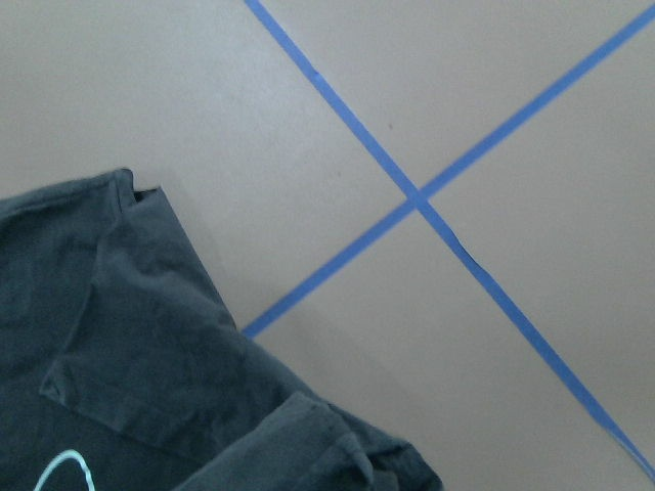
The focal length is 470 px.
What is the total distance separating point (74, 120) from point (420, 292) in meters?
0.31

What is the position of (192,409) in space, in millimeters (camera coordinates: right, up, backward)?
(-91, -111, -318)

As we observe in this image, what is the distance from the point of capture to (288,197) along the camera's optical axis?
0.36m

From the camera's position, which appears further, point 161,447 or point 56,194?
point 56,194

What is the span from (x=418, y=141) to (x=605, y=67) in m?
0.16

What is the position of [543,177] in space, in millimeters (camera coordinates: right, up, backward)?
(162, 50, -356)

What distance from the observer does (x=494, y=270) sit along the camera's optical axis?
1.129ft

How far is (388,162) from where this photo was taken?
1.195 ft

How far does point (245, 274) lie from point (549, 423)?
0.777 ft

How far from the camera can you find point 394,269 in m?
0.35

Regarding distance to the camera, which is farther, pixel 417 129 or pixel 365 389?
pixel 417 129

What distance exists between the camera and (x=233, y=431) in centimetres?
31.2

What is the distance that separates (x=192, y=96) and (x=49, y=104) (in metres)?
0.12

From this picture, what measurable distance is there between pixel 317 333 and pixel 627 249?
0.23 metres

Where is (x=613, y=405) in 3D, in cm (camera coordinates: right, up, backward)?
(19.4, -11.1, -32.2)

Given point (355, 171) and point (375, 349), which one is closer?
point (375, 349)

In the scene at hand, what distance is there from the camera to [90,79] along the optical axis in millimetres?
392

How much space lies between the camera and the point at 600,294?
0.34 meters

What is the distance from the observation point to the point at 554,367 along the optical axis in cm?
32.9

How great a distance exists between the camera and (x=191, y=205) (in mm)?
365

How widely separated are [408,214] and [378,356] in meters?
0.11
